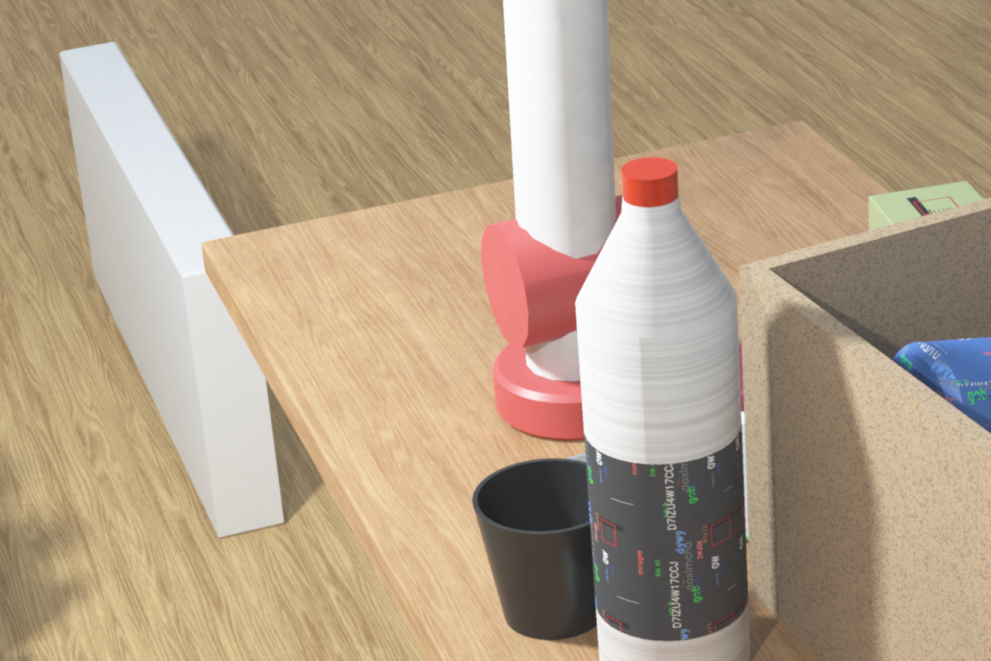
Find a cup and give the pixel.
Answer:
[540, 561]

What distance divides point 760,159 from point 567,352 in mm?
463

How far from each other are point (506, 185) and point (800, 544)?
0.71 meters

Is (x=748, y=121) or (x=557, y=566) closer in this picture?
(x=557, y=566)

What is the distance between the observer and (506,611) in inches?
62.46

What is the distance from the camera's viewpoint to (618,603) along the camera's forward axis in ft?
4.92

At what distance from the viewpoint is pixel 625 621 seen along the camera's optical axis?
1.50 metres

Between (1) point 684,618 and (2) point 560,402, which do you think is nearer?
(1) point 684,618

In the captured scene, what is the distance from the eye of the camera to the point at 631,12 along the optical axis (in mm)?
4233

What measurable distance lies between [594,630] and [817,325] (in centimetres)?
26.1

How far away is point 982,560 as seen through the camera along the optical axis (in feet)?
4.37

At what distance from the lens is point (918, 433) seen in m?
1.36

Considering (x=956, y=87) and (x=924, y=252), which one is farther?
(x=956, y=87)

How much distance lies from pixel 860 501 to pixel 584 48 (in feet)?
1.27

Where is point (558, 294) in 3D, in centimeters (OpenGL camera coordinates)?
(4.1, 2.4, -174.7)

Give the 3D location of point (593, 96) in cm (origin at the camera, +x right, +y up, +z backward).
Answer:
(6.3, 15.0, -170.1)

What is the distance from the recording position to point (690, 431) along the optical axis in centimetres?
143.9

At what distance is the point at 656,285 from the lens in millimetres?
1411
